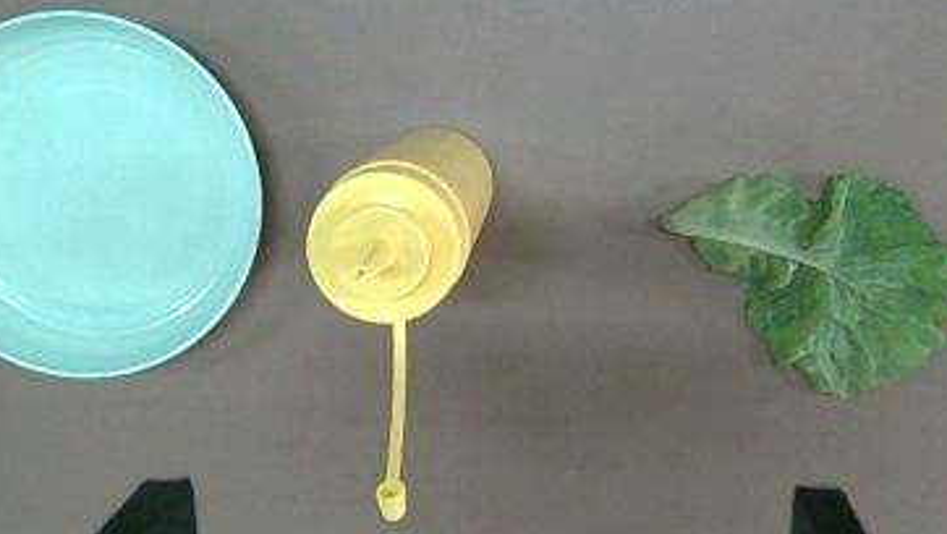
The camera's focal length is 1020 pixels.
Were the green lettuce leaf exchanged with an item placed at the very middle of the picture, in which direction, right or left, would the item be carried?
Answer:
right
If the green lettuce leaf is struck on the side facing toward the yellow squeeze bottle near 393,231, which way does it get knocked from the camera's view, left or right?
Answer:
right
